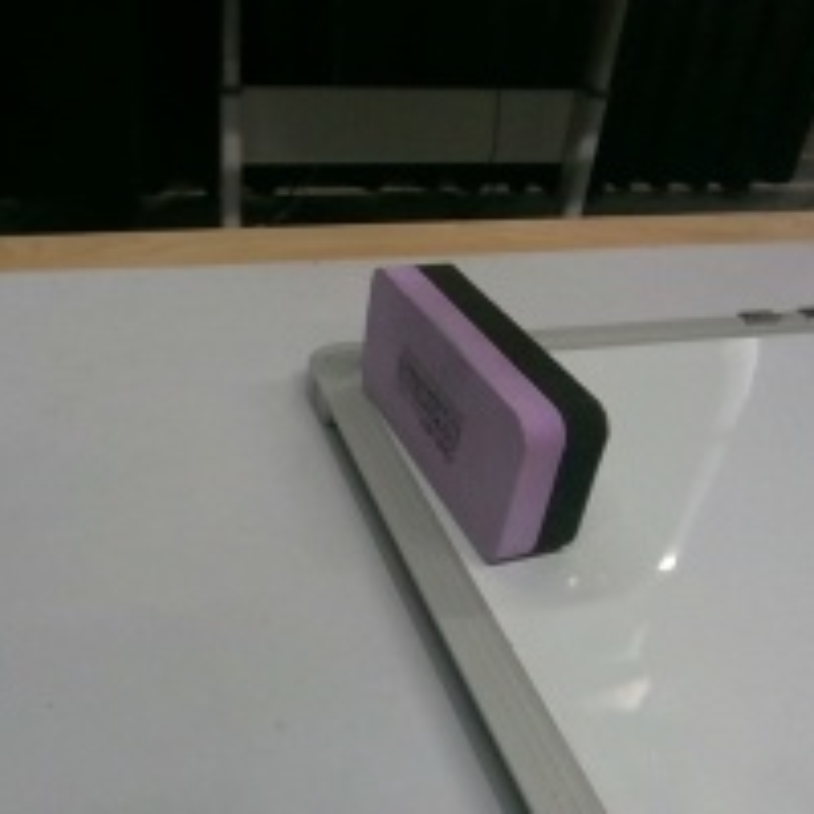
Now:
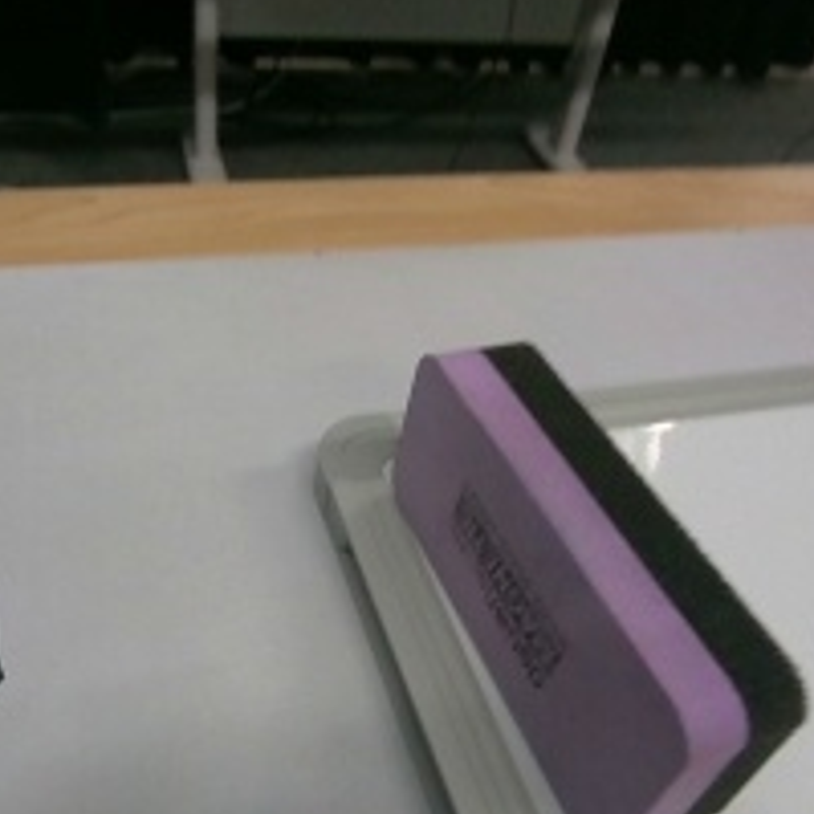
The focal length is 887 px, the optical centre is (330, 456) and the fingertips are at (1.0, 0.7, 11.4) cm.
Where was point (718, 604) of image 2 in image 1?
[554, 375]
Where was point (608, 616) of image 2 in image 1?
[482, 382]
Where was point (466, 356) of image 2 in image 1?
[405, 268]
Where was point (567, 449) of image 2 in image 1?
[467, 310]
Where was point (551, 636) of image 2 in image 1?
[454, 419]
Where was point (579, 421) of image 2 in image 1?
[478, 298]
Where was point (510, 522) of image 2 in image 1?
[428, 355]
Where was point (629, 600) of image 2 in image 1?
[496, 371]
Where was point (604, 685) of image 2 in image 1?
[482, 431]
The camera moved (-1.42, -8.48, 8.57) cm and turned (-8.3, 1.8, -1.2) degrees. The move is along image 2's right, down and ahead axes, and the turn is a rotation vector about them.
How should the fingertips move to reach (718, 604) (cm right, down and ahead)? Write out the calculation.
Match in image 1: (554, 375)
Lens distortion: small
With the camera's turn undone = (554, 375) rotated by (8.3, -1.8, 1.2) degrees = (533, 248)
Disparity in y = 248 - 604 = -356 px
Pixels from centre = 248 - 456 = -208 px
Depth = (focal length × move down - pixels from centre × move ahead) / disparity = (887 × (-8.48) - (-208) × 8.57) / (-356) = (-7521.76 - (-1782.56)) / (-356) = -5739.2 / (-356) = 16.1 cm
Right of the camera = (x - centre x) × depth / focal length = (718 - 330) × 16.1 / 887 = 7.0 cm
Down from the camera = (y - centre y) × depth / focal length = (604 - 456) × 16.1 / 887 = 2.7 cm
From the fingertips = (right, down, depth) - fingertips = (7.0, 2.7, 16.1) - (1.0, 0.7, 11.4) = (6.0, 2.0, 4.7) cm
Between the fingers? no
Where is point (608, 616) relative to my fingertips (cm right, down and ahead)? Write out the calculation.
Match in image 1: (482, 382)
Lens distortion: small
With the camera's turn undone = (482, 382) rotated by (8.3, -1.8, 1.2) degrees = (459, 254)
Disparity in y = 254 - 616 = -362 px
Pixels from centre = 254 - 456 = -202 px
Depth = (focal length × move down - pixels from centre × move ahead) / disparity = (887 × (-8.48) - (-202) × 8.57) / (-362) = (-7521.76 - (-1731.14)) / (-362) = -5790.62 / (-362) = 16.0 cm
Right of the camera = (x - centre x) × depth / focal length = (608 - 330) × 16.0 / 887 = 5.0 cm
Down from the camera = (y - centre y) × depth / focal length = (616 - 456) × 16.0 / 887 = 2.9 cm
From the fingertips = (right, down, depth) - fingertips = (5.0, 2.9, 16.0) - (1.0, 0.7, 11.4) = (4.0, 2.2, 4.6) cm
Between the fingers? no
